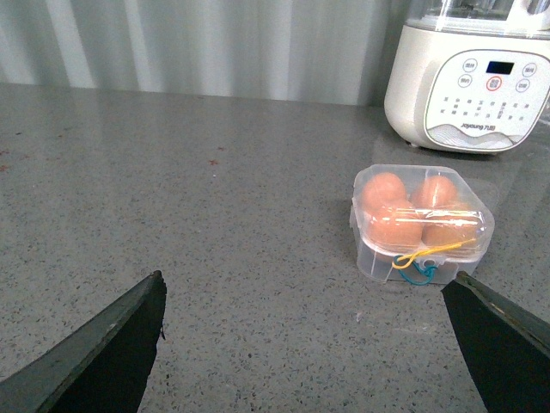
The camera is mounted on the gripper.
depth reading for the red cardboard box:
red cardboard box not visible
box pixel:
(421, 223)
